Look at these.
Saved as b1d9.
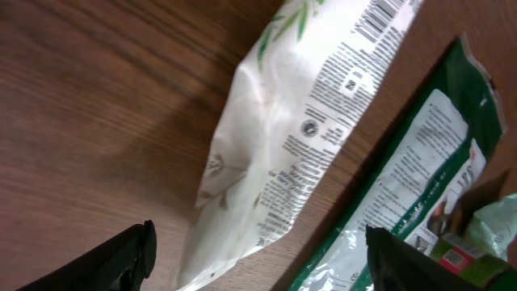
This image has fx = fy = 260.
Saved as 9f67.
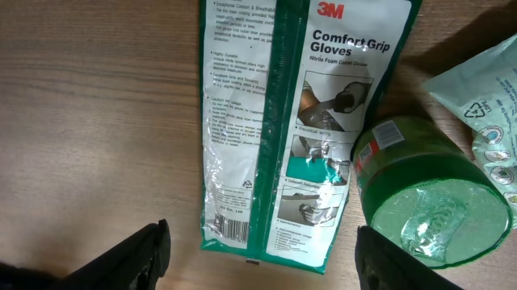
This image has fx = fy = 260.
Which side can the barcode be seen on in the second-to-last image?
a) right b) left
a
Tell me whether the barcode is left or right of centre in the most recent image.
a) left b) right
b
